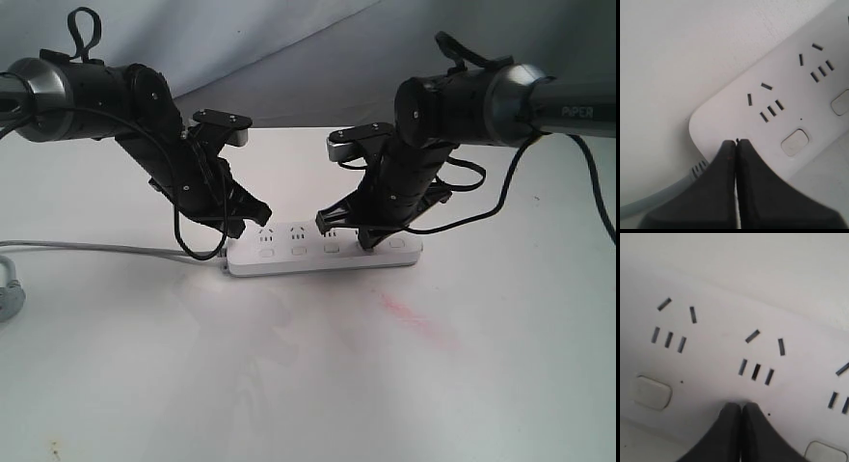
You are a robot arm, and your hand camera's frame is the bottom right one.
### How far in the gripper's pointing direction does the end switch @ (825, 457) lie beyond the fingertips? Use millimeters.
6 mm

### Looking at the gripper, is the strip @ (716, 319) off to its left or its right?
left

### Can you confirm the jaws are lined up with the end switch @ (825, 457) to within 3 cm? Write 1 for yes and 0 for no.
0

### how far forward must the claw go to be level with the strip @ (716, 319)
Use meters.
0.030 m

